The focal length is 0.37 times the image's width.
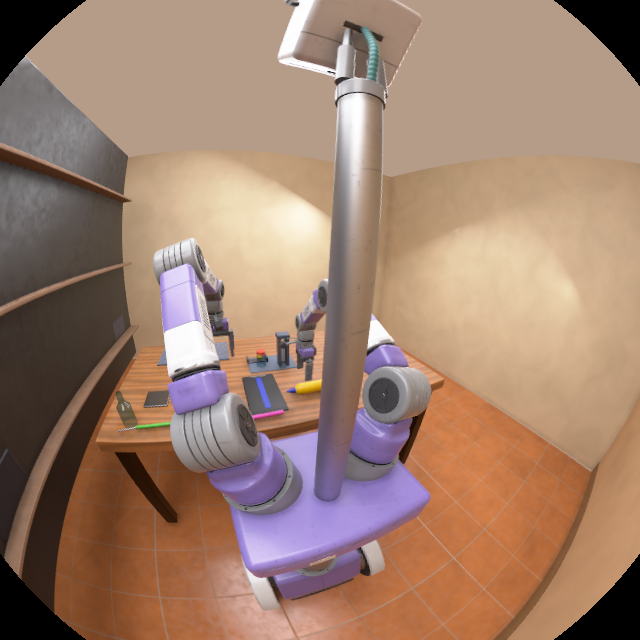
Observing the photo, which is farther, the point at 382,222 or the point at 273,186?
the point at 382,222

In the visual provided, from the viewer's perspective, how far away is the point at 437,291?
9.021ft

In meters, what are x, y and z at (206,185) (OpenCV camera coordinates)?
(-1.356, -1.607, 2.317)

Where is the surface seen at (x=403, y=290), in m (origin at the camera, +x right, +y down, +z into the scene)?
(1.225, -0.433, 3.342)

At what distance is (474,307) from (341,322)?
8.618 feet

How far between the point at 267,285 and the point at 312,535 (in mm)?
2940

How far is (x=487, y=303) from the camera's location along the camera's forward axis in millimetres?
2095

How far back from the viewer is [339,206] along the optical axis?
0.22 metres

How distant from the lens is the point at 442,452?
150.7cm

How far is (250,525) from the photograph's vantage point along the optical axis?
0.955ft

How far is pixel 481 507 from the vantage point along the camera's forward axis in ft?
3.15

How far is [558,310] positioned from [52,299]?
3.35m

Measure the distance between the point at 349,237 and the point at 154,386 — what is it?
1.18m

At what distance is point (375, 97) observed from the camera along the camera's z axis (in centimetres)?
17.1

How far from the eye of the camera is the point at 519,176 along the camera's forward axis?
144.3cm

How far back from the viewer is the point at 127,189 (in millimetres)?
1898

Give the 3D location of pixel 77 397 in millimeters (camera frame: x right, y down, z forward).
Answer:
(-1136, 363, 659)

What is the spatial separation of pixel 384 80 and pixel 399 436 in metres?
0.58

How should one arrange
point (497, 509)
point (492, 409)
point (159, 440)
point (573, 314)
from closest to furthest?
point (159, 440) < point (497, 509) < point (573, 314) < point (492, 409)

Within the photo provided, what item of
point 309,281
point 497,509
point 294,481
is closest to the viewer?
point 294,481

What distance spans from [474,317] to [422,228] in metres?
1.37

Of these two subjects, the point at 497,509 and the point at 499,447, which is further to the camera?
the point at 499,447
